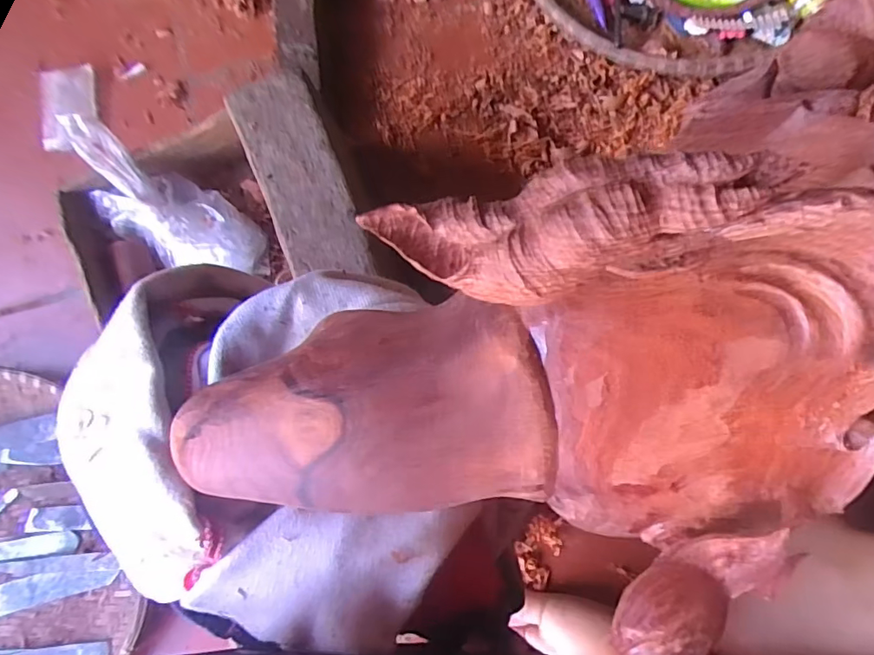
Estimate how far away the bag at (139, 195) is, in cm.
40.2
